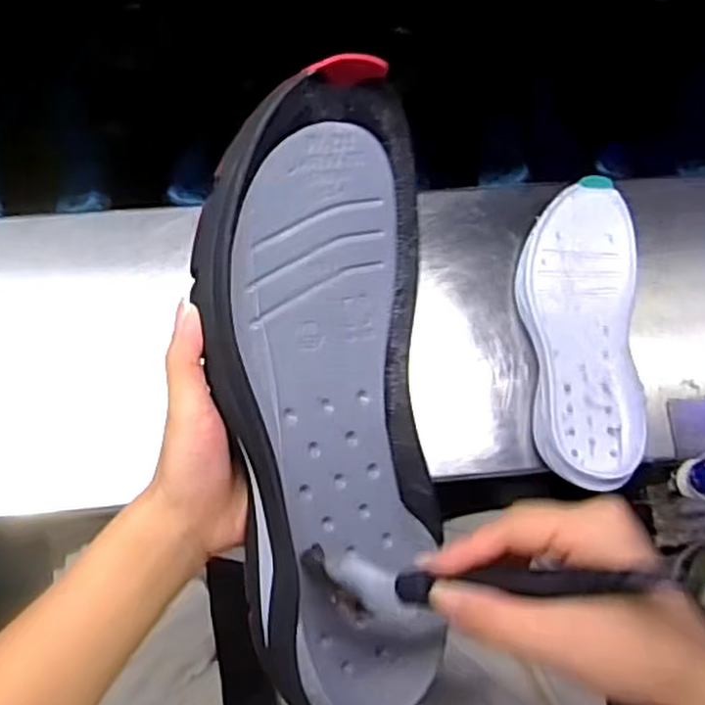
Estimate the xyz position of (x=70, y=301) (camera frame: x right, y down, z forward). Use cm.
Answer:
(-22.3, -4.1, 58.2)

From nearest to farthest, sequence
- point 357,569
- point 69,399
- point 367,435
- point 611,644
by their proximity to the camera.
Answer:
point 611,644, point 357,569, point 367,435, point 69,399

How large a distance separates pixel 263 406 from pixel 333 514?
0.233ft

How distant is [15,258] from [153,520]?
32.4cm

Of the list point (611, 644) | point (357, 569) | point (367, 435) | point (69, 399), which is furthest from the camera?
point (69, 399)

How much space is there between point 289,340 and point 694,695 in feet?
0.74

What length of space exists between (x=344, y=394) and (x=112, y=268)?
0.28 m

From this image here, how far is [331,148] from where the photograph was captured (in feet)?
1.21

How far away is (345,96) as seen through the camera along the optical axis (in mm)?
364

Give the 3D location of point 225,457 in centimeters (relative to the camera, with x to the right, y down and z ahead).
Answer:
(-6.2, 5.1, 36.1)

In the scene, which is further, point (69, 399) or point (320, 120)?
point (69, 399)

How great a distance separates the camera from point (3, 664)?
335mm

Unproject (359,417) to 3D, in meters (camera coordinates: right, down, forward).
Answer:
(0.003, 0.034, 0.395)

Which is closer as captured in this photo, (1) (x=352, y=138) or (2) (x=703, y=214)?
(1) (x=352, y=138)

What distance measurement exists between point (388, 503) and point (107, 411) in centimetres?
28.4

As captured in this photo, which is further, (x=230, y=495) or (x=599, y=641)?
(x=230, y=495)

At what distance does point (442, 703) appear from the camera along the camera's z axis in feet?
1.47

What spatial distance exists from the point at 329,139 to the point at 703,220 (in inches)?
15.75

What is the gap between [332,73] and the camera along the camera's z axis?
0.35 meters

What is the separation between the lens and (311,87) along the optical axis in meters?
0.35

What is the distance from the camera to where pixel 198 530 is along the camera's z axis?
36.5cm

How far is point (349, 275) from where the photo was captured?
39.0 centimetres

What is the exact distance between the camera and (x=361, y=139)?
1.231ft
